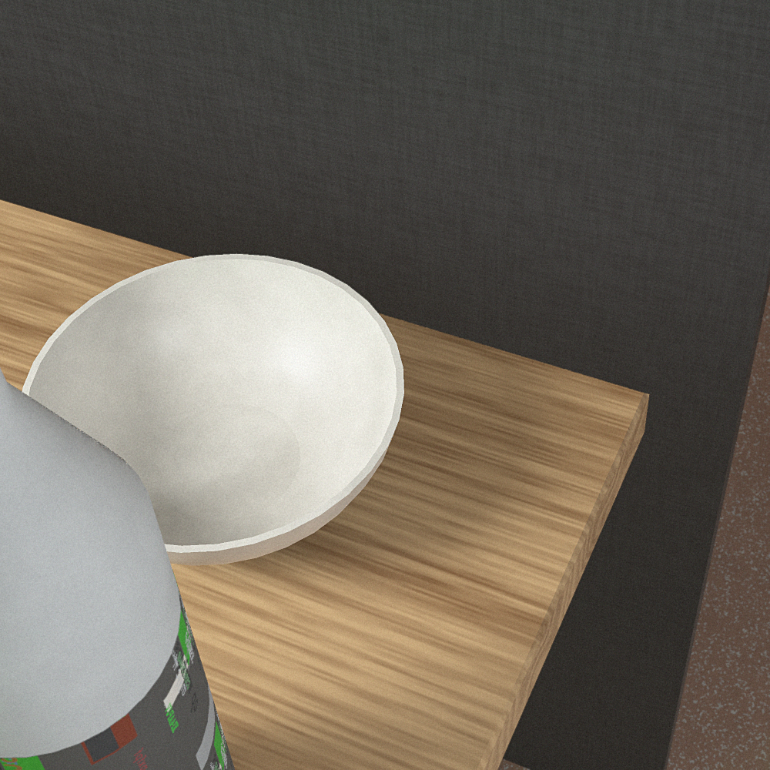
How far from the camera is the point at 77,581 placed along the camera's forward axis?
32.7cm

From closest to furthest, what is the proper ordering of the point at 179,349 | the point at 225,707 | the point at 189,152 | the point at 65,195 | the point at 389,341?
1. the point at 225,707
2. the point at 389,341
3. the point at 179,349
4. the point at 189,152
5. the point at 65,195

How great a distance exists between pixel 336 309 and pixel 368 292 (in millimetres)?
430

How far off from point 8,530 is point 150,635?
5.7 centimetres

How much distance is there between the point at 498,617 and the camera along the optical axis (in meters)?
0.545

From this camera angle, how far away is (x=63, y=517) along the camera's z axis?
32.2cm

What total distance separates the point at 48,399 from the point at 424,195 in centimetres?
40.8

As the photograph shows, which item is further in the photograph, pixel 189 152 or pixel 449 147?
pixel 189 152

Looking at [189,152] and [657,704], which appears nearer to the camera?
[189,152]

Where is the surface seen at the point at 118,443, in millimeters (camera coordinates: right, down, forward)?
(-112, 24, 599)

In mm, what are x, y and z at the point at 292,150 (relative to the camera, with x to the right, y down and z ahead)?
(-62, -157, 954)

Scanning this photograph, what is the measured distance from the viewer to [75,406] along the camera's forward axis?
1.941 feet

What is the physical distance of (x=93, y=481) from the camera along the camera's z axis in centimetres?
33.4

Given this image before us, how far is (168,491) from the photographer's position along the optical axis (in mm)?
588

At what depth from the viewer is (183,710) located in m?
0.390

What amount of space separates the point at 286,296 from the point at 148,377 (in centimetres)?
6.9

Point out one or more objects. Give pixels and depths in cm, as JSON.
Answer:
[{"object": "bowl", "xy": [230, 396], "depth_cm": 61.8}]

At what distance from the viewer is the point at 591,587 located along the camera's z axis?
1188mm
